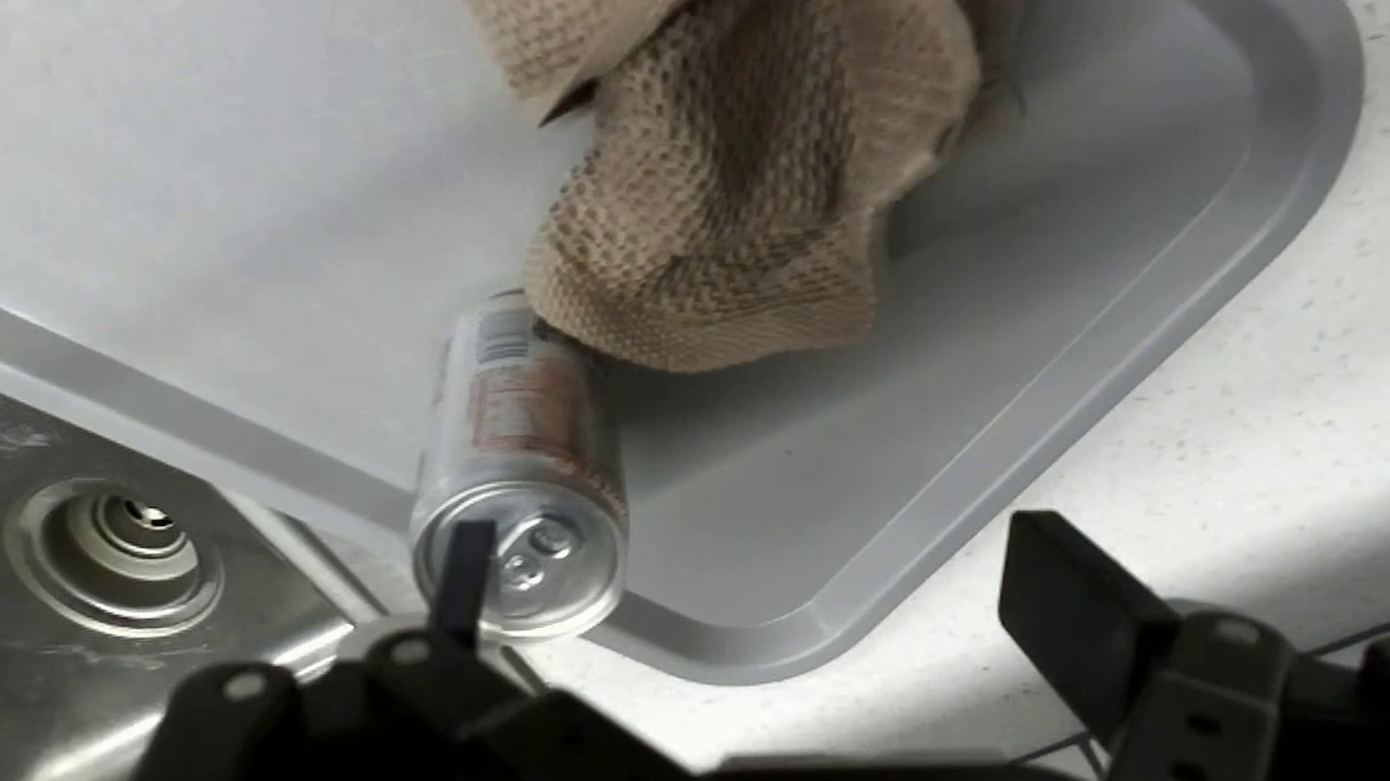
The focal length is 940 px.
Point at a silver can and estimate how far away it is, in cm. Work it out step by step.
Position in the image: (527, 434)
Edges: (422, 458), (623, 477)
Size in pixels = sqrt((623 - 422)^2 + (477 - 458)^2) = 202 px
Actual size: about 5.2 cm
Distance from the camera = focal length * actual size / size in pixels = 940 * 5.2 / 202 = 24.2 cm
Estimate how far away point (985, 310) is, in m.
0.314
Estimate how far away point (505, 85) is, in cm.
26.8
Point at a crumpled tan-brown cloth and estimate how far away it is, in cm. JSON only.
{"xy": [747, 188], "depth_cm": 24.8}
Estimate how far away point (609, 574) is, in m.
0.233
